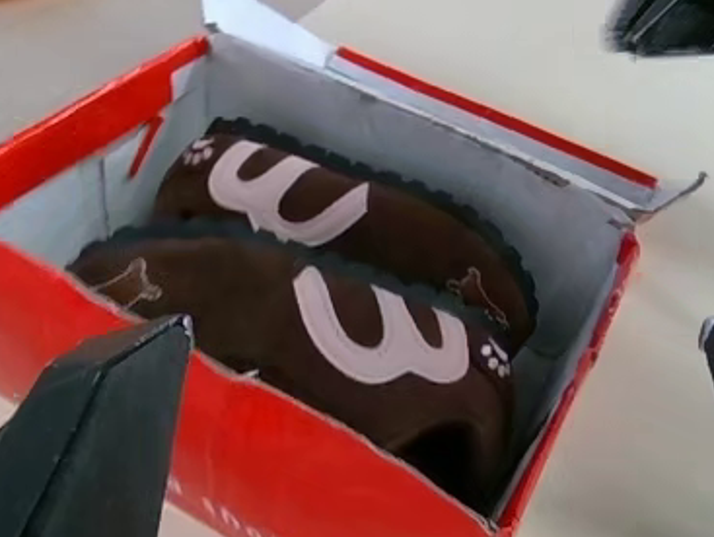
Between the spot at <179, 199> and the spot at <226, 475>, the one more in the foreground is the spot at <226, 475>.
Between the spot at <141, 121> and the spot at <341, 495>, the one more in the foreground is the spot at <341, 495>.
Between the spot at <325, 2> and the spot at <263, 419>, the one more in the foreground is the spot at <263, 419>.
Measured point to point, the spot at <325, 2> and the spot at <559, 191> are 31.8 cm apart.
